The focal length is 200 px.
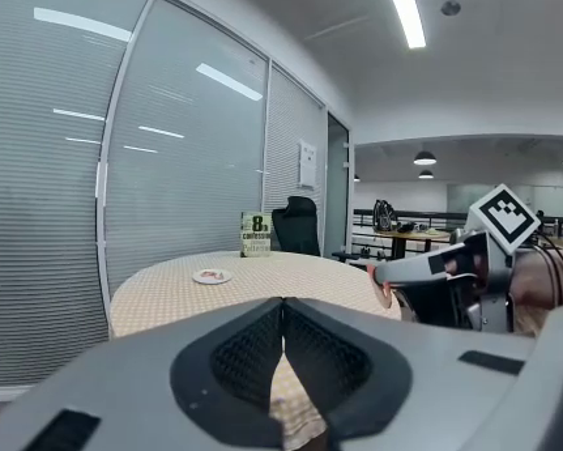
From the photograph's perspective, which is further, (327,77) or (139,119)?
(327,77)

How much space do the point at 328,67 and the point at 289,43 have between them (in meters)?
0.956

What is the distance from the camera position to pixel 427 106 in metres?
2.305

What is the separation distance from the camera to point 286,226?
1552 millimetres

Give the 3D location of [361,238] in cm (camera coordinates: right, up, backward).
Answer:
(155.8, -27.2, -374.5)

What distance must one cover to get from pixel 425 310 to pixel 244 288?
58.1 cm

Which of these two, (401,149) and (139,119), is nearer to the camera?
(139,119)

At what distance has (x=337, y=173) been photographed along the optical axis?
2.956m

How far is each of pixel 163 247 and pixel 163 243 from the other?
0.022 meters

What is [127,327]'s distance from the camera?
377 mm

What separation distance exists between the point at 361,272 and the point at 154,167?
45.98 inches

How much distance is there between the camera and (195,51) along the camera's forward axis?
0.927m

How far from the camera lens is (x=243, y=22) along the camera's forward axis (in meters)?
1.141

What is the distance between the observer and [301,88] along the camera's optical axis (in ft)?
6.117

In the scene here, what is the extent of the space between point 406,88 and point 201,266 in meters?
3.707

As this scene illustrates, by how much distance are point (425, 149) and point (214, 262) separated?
5058 millimetres

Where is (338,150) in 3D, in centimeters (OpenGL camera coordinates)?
(92.3, 117.3, -293.2)

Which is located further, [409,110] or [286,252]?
[409,110]

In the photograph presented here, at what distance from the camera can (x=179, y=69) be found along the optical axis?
887mm

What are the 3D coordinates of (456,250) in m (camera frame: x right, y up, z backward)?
(0.184, -0.030, -0.170)

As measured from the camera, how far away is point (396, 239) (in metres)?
2.461

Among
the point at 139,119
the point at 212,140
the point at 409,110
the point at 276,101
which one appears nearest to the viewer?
the point at 139,119

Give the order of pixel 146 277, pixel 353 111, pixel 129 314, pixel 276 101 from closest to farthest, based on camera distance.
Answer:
pixel 129 314
pixel 146 277
pixel 276 101
pixel 353 111
